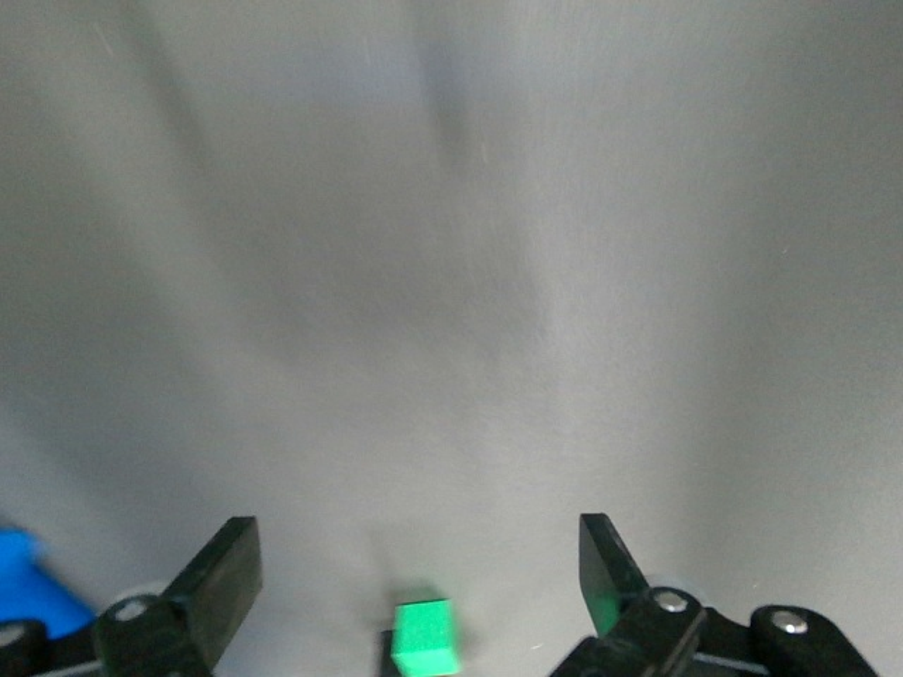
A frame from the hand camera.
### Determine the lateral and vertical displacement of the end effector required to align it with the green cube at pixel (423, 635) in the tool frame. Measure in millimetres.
left: 12 mm, down: 154 mm

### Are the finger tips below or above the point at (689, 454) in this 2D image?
below

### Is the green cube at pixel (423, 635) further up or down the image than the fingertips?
down

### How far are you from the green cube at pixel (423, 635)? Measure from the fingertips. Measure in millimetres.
247 mm

